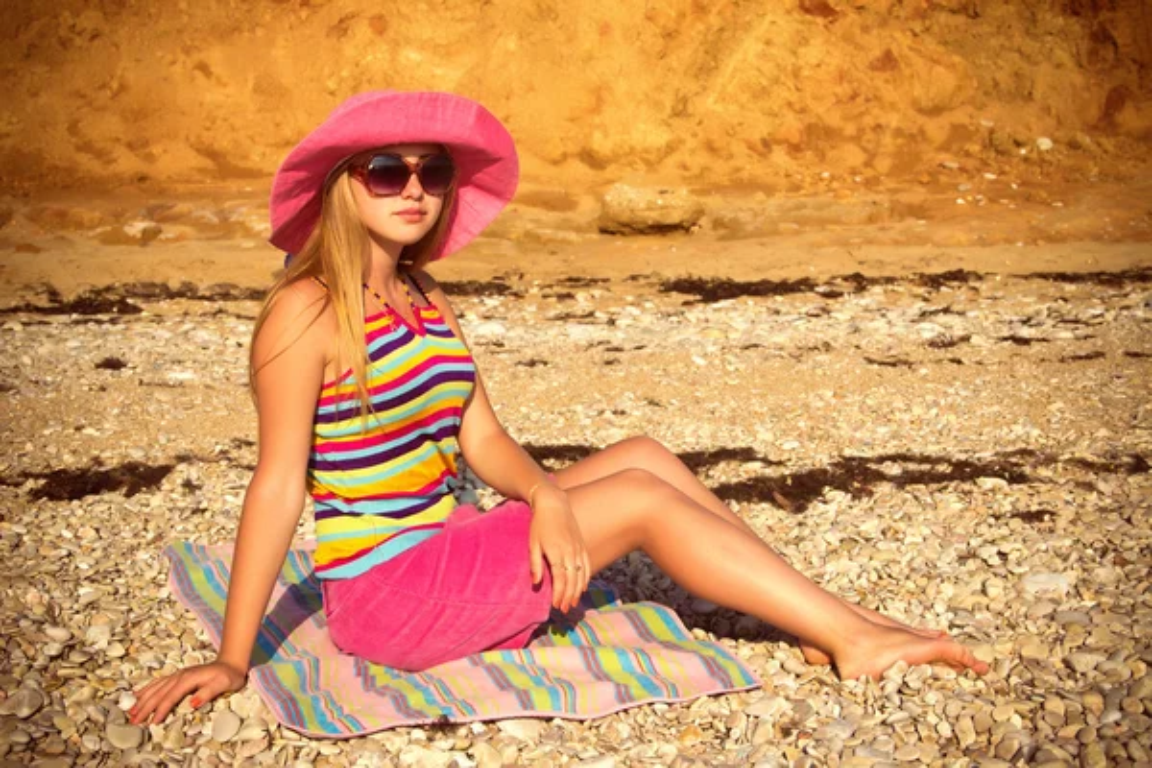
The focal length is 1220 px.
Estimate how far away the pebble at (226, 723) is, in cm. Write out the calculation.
Opposite edges: (226, 708), (226, 742)
Physical size: about 10.0 cm
Size in the image = 742 - 708 = 34 px
Depth = focal length * physical size / size in the image = 1220 * 10.0 / 34 = 358.8 cm
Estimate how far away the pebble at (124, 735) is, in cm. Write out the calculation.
Opposite edges: (105, 737), (143, 737)
Physical size: about 11.0 cm
Size in the image = 143 - 105 = 38 px
Depth = focal length * physical size / size in the image = 1220 * 11.0 / 38 = 353.2 cm
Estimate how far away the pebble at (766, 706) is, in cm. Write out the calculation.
Opposite edges: (744, 709), (788, 706)
Physical size: about 13.7 cm
Size in the image = sqrt((788 - 744)^2 + (709 - 706)^2) = 44 px
Depth = focal length * physical size / size in the image = 1220 * 13.7 / 44 = 379.9 cm
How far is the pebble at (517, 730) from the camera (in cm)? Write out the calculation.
Opposite edges: (496, 723), (541, 736)
Physical size: about 13.9 cm
Size in the image = sqrt((541 - 496)^2 + (736 - 723)^2) = 47 px
Depth = focal length * physical size / size in the image = 1220 * 13.9 / 47 = 360.8 cm
